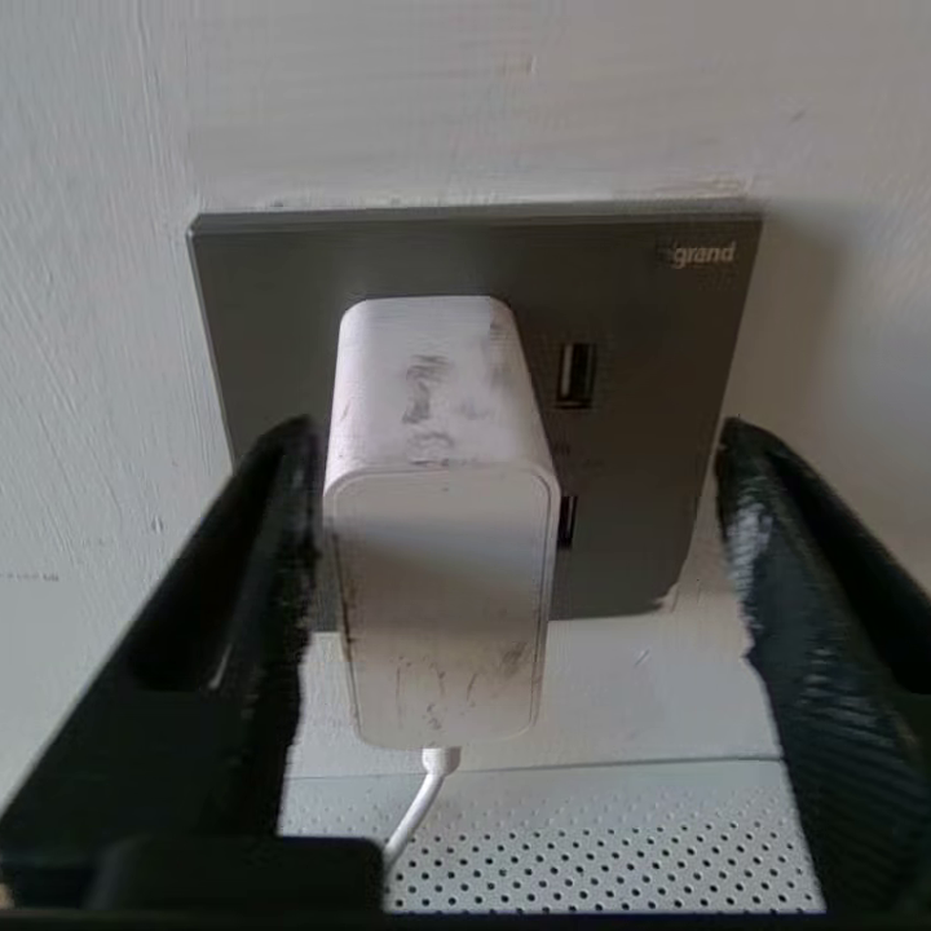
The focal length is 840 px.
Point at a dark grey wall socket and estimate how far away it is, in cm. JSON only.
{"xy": [618, 279], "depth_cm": 13.9}
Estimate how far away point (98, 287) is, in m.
0.148
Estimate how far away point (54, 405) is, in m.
0.161
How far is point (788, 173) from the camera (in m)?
0.141
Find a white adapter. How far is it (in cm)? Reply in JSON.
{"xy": [440, 489], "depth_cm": 10.5}
